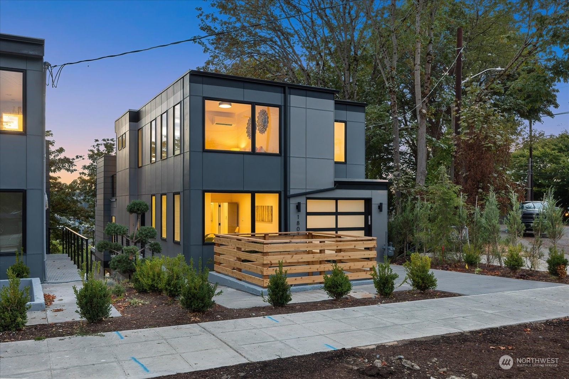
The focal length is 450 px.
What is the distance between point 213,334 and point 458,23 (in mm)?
24017

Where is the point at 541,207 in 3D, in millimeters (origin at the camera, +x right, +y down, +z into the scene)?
(7966, 562, 13992)

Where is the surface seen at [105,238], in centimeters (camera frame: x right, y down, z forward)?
(-923, 255, 2327)

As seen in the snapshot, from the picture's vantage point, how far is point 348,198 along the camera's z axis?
51.0 feet

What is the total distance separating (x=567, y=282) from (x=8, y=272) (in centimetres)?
1198

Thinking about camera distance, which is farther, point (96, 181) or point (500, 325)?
point (96, 181)

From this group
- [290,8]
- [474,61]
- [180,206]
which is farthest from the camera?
[474,61]

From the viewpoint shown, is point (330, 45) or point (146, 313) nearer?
point (146, 313)

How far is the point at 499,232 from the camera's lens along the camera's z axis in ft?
44.8

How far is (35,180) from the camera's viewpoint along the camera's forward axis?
34.2 ft

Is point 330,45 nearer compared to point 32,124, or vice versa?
point 32,124

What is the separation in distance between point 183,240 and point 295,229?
353 cm

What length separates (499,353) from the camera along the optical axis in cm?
555

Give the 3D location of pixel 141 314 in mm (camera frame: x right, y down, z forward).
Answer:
(-2364, 2073, 7453)

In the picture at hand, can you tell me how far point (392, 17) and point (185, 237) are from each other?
12.9 metres

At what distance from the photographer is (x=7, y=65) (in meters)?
10.2

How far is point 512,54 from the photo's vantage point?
26.6 meters

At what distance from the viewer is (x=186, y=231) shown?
42.9 ft

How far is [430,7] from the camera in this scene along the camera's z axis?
18.7 metres

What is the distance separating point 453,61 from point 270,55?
1076 centimetres

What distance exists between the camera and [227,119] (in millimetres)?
13617

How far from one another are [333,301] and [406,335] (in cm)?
253

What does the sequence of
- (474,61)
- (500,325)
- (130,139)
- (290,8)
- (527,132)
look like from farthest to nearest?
(527,132) > (474,61) > (290,8) > (130,139) > (500,325)
